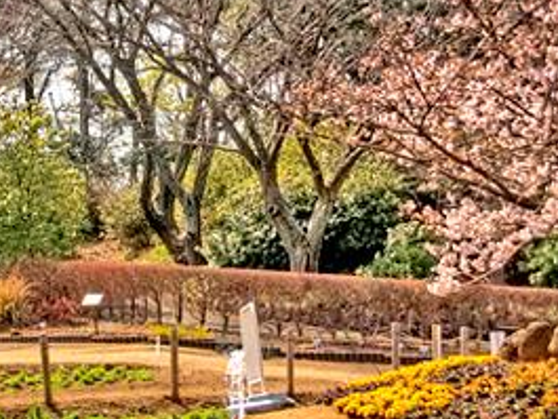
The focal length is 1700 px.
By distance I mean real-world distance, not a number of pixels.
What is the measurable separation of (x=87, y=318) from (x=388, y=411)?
42.0ft

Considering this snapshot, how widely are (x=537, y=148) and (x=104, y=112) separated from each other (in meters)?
25.6

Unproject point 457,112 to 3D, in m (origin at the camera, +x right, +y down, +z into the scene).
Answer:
(2.00, -1.10, 19.62)

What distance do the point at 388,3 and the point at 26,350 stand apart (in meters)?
12.1

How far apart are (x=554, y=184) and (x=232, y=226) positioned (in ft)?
52.7

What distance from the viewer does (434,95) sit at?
18.9 meters

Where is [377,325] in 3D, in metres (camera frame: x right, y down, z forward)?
(1.57, 1.86, 27.82)

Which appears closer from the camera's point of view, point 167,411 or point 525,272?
point 167,411

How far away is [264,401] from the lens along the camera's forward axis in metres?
17.8

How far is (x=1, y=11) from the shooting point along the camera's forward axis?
119ft

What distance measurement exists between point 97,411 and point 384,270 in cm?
1396

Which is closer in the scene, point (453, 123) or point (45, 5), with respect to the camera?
point (453, 123)

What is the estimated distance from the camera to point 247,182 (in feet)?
125

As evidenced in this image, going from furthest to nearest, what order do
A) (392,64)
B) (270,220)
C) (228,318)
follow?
(270,220) > (228,318) > (392,64)

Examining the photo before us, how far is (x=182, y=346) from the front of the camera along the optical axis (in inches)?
1011

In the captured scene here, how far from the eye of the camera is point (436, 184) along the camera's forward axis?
94.6 feet

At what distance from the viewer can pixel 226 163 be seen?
40.8m

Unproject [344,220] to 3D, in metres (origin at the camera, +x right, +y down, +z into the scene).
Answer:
(1.25, 0.20, 33.62)

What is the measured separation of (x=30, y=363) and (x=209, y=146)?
11.2 metres

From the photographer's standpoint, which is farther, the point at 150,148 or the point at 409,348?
the point at 150,148

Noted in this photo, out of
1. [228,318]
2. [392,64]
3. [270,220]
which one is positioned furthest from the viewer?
[270,220]

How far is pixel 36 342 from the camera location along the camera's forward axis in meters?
26.8

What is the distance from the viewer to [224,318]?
28.2 meters
